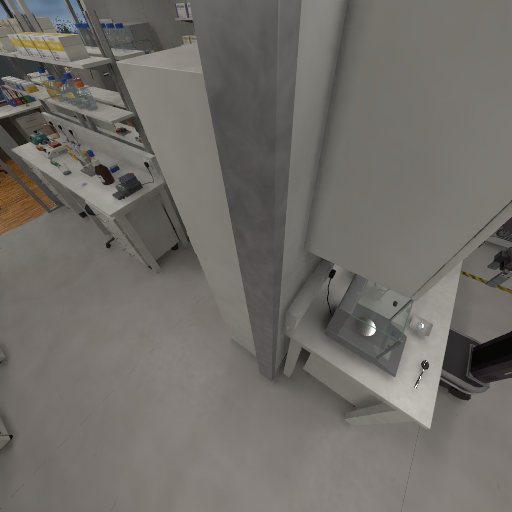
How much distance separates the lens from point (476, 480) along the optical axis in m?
1.343

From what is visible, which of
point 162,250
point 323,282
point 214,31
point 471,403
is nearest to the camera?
point 214,31

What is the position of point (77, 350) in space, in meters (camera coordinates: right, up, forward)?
(-1.628, -0.862, 1.975)

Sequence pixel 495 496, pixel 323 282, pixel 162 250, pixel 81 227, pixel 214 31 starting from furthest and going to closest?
pixel 81 227 > pixel 162 250 > pixel 495 496 > pixel 323 282 > pixel 214 31

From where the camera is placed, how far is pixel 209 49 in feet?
0.870

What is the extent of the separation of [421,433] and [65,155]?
4.209 m

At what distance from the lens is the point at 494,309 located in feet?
6.598

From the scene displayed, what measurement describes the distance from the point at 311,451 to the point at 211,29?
2.042 m

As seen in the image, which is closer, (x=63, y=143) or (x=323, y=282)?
(x=323, y=282)

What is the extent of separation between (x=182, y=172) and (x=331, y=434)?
1887mm

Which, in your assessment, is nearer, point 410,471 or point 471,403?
point 410,471

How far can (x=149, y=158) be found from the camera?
6.026 feet

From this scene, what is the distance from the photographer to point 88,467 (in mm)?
1474

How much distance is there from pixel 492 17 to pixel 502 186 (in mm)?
215

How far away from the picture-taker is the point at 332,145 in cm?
44.3

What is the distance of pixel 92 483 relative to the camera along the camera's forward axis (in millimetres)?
1424

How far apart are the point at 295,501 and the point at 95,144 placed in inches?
138.06

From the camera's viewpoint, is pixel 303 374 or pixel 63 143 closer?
pixel 303 374

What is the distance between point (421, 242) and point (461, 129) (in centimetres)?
22.1

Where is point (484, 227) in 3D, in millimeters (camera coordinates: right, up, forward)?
(402, 50, 381)

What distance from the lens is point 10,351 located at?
200.2 centimetres

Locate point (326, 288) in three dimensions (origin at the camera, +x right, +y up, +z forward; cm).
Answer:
(39.9, -18.4, 122.7)

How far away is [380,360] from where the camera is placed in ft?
3.029
